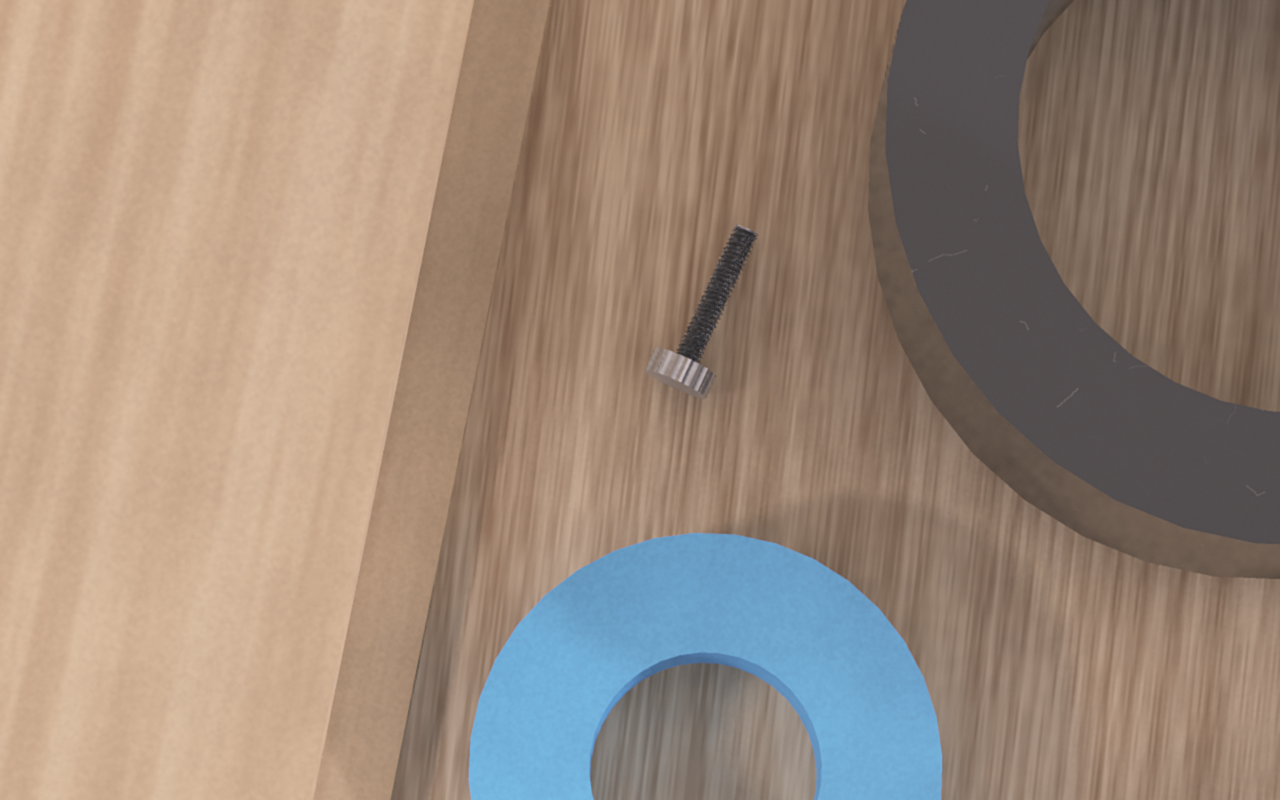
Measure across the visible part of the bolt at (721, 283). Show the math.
Actual span: about 2.6 cm
Edge pixels: (673, 387), (747, 228)
Apparent span = sqrt((747 - 673)^2 + (387 - 228)^2) = 175 px
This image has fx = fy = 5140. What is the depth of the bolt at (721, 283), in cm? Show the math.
Distance from the camera = focal length * actual span / apparent span = 5140 * 2.6 / 175 = 76.4 cm
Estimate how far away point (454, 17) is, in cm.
56.7
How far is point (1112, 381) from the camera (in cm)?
68.4
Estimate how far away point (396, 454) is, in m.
0.726
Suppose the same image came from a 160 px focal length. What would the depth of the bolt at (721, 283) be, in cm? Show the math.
Distance from the camera = focal length * actual span / apparent span = 160 * 2.6 / 175 = 2.4 cm
